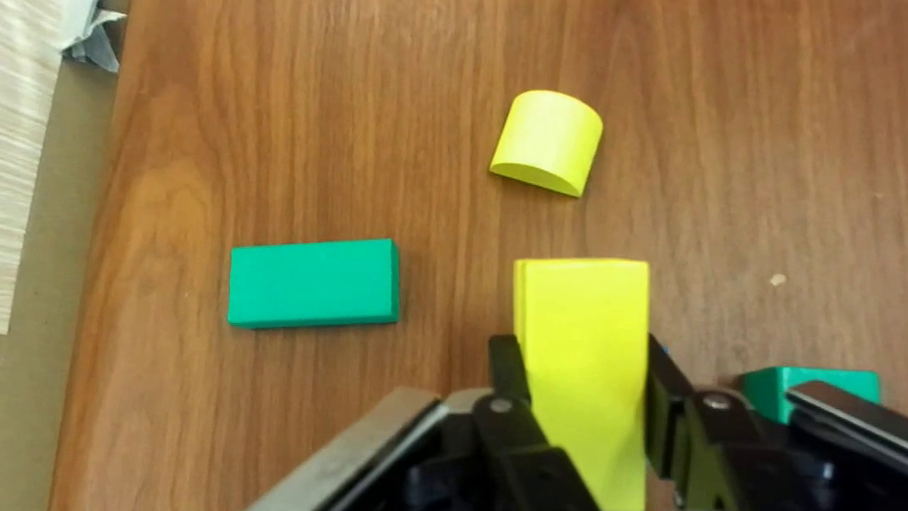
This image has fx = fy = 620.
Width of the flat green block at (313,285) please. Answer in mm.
30 millimeters
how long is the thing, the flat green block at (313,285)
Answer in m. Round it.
0.06 meters
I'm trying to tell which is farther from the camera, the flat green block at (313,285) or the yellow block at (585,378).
the flat green block
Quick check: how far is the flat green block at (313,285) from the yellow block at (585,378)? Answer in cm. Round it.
11 centimeters
